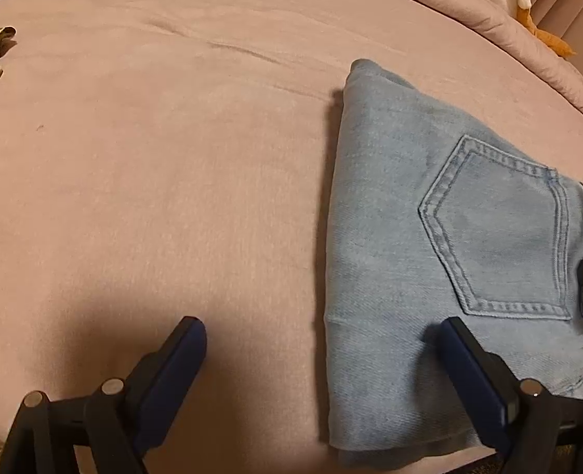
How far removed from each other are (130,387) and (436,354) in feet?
0.344

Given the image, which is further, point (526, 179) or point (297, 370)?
point (526, 179)

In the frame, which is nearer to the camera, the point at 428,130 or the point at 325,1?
the point at 428,130

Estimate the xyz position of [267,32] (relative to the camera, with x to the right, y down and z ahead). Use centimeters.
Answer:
(-2.5, -17.5, 23.3)

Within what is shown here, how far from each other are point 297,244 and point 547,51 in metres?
0.926

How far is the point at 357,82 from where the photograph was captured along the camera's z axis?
0.155 metres

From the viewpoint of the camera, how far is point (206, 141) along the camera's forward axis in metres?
0.157

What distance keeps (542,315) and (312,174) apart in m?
0.147

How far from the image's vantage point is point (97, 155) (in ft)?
0.444

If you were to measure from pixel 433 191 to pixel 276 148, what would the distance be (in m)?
0.084

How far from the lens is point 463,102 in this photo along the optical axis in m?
0.273

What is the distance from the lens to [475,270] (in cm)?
12.6

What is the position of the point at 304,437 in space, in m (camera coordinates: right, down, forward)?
(0.003, 0.075, 0.103)

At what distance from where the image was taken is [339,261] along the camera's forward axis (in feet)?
0.395

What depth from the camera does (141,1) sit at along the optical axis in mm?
222

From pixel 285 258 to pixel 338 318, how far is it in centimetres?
3.8

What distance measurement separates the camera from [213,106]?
0.560 feet

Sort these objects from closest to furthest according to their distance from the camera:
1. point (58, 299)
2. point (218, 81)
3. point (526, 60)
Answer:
point (58, 299) < point (218, 81) < point (526, 60)

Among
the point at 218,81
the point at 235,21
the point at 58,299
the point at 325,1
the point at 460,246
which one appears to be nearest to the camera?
the point at 58,299

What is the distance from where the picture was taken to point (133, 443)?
5.6 cm

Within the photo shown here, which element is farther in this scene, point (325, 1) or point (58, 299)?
point (325, 1)

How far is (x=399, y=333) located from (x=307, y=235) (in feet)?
0.201

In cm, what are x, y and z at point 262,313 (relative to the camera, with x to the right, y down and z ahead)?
(-1.2, 3.0, 12.3)
